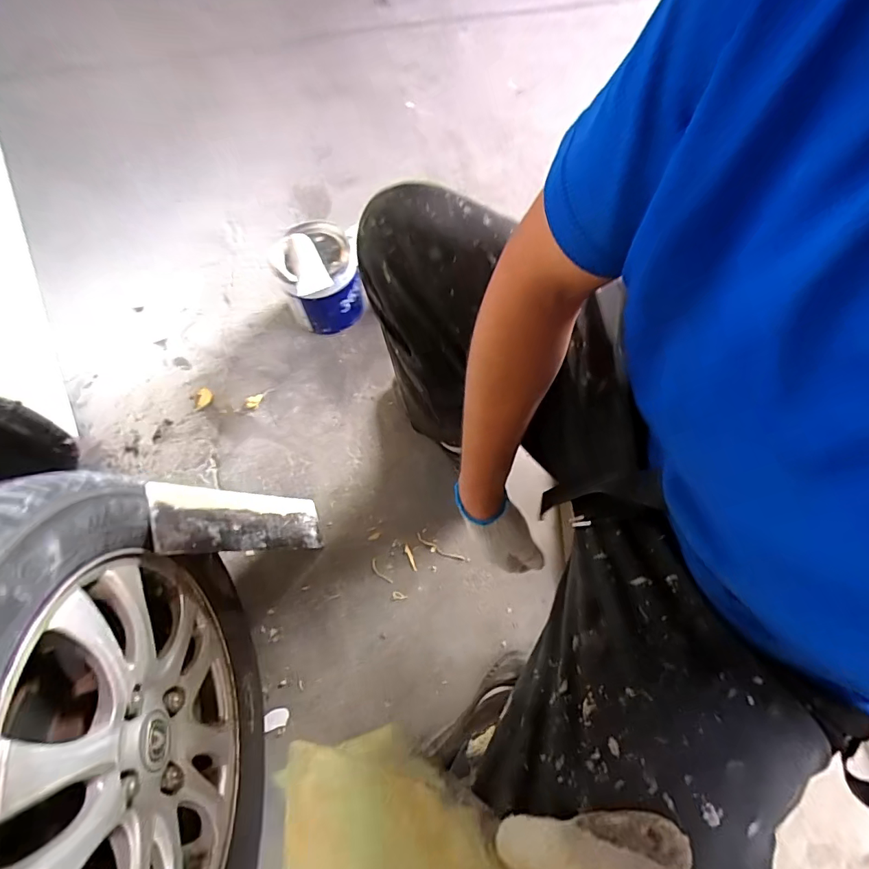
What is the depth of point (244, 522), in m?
0.65
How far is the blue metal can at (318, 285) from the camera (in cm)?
88.2
